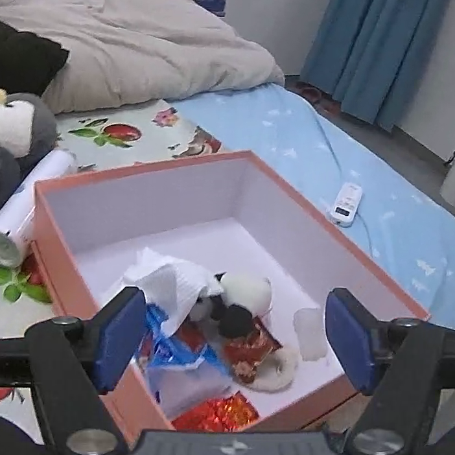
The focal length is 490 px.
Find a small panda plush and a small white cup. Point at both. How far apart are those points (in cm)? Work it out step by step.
Small panda plush: at (247, 294), depth ≈ 50.2 cm
Small white cup: at (310, 326), depth ≈ 56.9 cm
Gap in the image plane ≈ 9.6 cm
Depth gap = 56.9 - 50.2 = 6.7 cm
Straight-line distance = √(gap in the image plane² + depth gap²) = √(9.6² + 6.7²) = 11.7 cm
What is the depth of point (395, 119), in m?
2.496
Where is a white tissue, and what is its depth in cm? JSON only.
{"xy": [167, 283], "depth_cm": 44.3}
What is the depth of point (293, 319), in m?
0.579
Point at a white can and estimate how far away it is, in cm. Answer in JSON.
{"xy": [23, 209], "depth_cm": 55.7}
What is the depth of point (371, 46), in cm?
236.7
